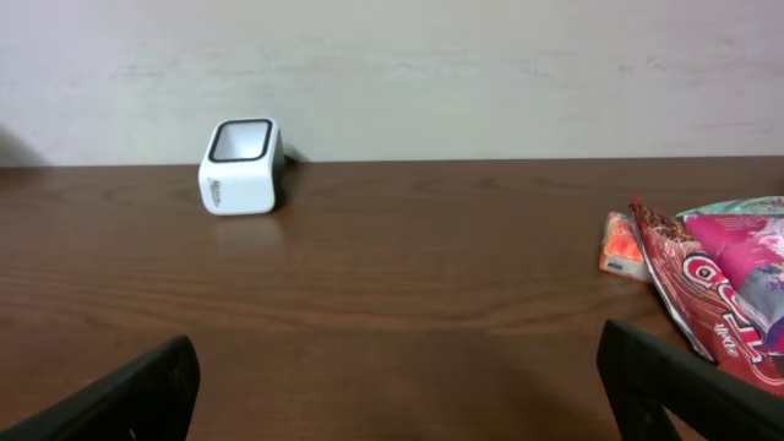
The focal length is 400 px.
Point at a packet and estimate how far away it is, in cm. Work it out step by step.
Pixel: (701, 299)
Endpoints: (675, 321), (729, 283)
Size in the image = √((729 - 675)² + (321 - 283)²) = 66 px
Actual size ≈ 4.7 cm
Distance = focal length × actual size / size in the image = 400 × 4.7 / 66 = 28.5 cm
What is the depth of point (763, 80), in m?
0.53
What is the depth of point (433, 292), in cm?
36.2
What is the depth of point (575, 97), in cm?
55.2
